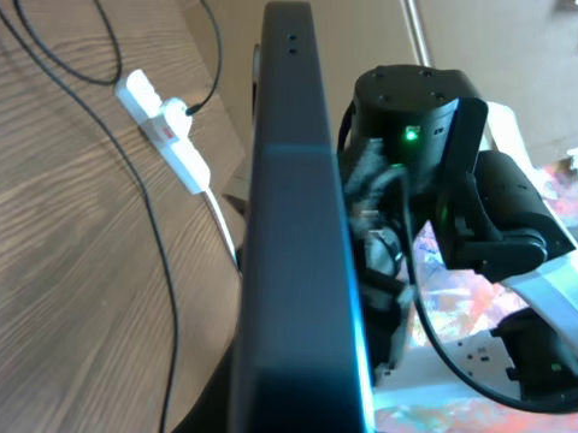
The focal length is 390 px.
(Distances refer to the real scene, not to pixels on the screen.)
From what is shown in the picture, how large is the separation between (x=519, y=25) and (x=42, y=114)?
0.835m

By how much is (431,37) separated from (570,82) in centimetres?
29.1

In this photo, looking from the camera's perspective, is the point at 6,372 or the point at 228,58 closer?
the point at 6,372

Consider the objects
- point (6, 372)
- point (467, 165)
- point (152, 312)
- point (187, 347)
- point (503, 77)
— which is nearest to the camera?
point (467, 165)

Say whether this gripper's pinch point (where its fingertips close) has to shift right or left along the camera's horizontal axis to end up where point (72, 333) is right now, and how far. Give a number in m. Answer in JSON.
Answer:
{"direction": "left", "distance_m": 0.191}

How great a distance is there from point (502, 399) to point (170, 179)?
1.616 ft

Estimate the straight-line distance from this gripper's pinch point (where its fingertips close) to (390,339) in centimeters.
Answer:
13.6

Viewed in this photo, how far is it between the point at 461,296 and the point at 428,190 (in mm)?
925

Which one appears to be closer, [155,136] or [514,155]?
[155,136]

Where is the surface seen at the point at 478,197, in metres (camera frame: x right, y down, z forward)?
(0.118, -0.012, 0.252)

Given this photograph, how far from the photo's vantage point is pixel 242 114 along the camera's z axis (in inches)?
35.63

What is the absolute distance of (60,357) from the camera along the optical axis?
32.6 centimetres

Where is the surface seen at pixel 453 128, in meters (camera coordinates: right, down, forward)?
(0.092, -0.050, 0.226)

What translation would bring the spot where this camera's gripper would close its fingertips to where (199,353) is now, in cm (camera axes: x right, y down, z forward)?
(-11.5, 15.2, 42.8)

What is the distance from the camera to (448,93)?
0.218m

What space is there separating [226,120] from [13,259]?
633mm

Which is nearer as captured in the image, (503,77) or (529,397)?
(529,397)

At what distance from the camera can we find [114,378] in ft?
1.232

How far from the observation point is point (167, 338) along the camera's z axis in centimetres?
47.1

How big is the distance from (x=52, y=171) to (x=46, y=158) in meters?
0.014

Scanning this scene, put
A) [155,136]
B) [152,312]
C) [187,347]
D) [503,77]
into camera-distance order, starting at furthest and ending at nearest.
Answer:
[503,77], [155,136], [187,347], [152,312]

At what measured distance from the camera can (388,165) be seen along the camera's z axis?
22.9 centimetres

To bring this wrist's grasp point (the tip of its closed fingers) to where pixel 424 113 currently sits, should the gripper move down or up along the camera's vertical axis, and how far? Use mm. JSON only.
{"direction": "up", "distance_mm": 87}

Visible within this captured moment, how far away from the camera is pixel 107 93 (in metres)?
0.497

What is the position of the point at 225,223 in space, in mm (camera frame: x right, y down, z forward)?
(-117, 12, 712)

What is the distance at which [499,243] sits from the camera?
0.249 m

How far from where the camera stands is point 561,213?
957mm
